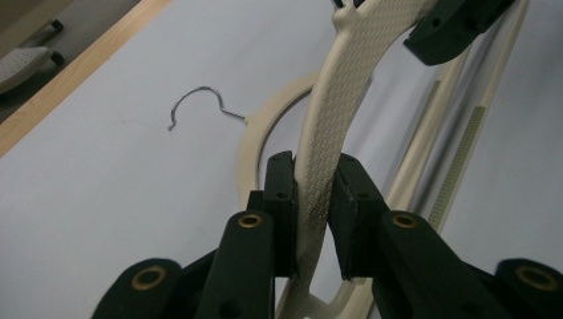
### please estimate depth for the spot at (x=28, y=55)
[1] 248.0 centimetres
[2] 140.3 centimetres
[2] 140.3 centimetres

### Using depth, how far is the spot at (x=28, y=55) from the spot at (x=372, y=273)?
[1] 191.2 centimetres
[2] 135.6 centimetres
[1] 191.2 centimetres

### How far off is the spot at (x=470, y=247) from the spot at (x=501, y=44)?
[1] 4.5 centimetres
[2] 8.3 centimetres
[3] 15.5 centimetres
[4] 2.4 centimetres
[3] 15.5 centimetres

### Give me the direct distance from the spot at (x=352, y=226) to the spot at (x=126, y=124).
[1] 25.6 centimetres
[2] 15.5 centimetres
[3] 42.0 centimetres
[1] 25.6 centimetres

